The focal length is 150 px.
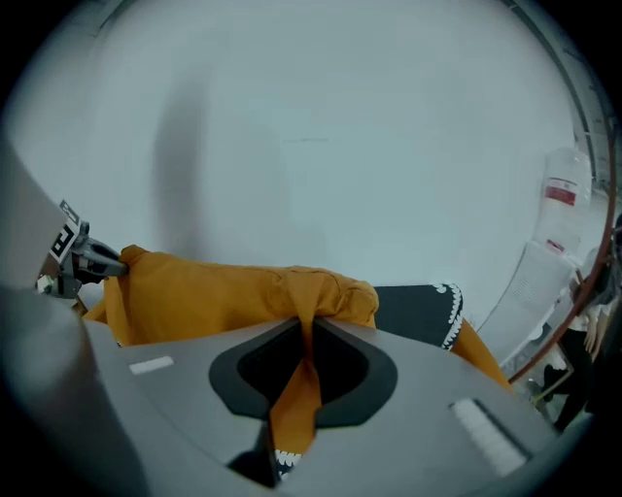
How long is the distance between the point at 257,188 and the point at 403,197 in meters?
0.338

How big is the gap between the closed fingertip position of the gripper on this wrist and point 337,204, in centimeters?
26.5

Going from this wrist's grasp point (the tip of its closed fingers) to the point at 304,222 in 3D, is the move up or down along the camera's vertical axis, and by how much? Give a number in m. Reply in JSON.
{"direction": "up", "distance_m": 0.107}

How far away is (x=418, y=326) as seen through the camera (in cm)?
35.0

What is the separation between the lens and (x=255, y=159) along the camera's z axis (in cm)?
28.7

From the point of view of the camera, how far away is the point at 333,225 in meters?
0.338

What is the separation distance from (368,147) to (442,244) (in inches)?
12.97

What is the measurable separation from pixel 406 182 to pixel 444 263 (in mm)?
285

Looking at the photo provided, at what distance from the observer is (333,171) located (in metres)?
0.289

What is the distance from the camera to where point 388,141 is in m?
0.252

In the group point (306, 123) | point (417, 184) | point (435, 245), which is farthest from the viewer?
point (435, 245)

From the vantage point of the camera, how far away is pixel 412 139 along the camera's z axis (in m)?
0.242

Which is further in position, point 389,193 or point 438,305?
point 438,305

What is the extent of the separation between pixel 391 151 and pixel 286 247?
0.329 metres

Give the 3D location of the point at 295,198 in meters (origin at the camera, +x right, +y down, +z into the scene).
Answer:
(-0.032, -0.106, 0.318)

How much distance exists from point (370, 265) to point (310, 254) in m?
0.163

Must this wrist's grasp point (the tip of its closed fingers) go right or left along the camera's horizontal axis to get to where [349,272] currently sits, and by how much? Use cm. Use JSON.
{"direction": "right", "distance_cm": 11.2}

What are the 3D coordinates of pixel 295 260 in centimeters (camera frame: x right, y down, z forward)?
(-3.8, 3.9, 38.2)

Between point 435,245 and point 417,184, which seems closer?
point 417,184

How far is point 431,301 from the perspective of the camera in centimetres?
35.2

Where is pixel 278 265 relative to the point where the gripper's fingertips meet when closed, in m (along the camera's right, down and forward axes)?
(-0.080, 0.000, 0.285)

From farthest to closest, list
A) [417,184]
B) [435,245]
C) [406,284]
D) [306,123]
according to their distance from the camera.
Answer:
[406,284] → [435,245] → [417,184] → [306,123]

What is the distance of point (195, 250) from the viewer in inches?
15.60

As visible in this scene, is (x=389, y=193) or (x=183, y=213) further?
(x=183, y=213)

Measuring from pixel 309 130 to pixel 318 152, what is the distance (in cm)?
5.1

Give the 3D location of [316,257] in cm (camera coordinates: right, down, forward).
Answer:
(1.5, 3.0, 37.5)

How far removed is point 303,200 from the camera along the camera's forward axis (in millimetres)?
319
